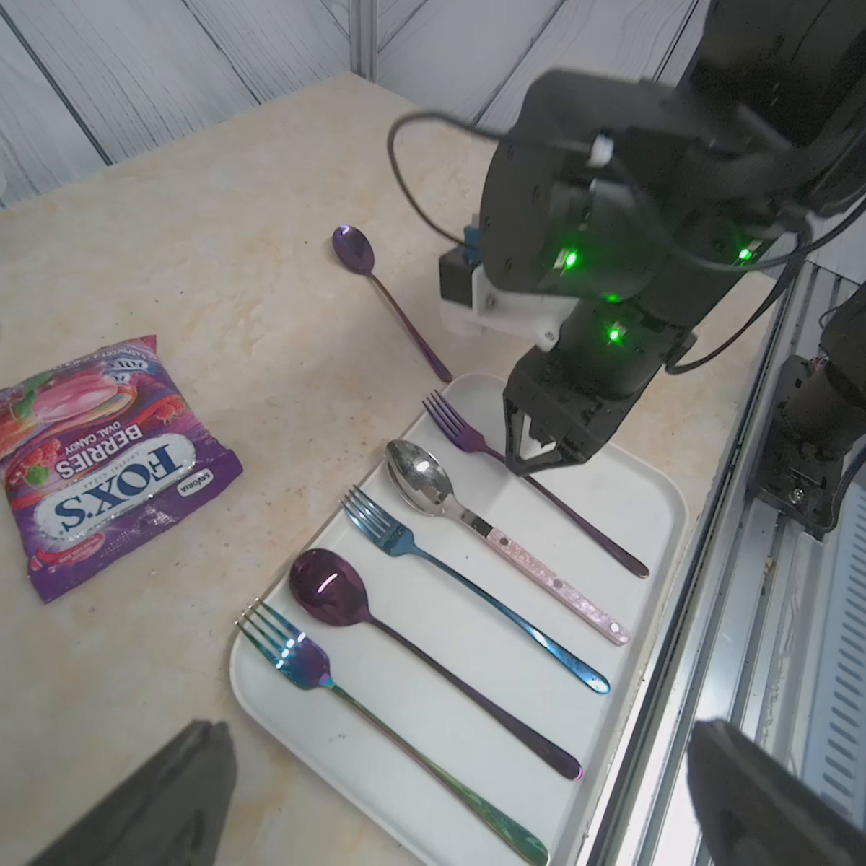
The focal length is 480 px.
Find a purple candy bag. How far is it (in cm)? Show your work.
Location: (110, 464)
Edges: (43, 372), (147, 541)
Span in pixels = sqrt((147 - 43)**2 + (541 - 372)**2) = 198 px
True span ~ 13.5 cm
Distance = focal length * true span / span in pixels = 480 * 13.5 / 198 = 32.7 cm
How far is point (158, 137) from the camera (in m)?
0.570
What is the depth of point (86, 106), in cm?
49.9
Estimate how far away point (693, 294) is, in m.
0.215
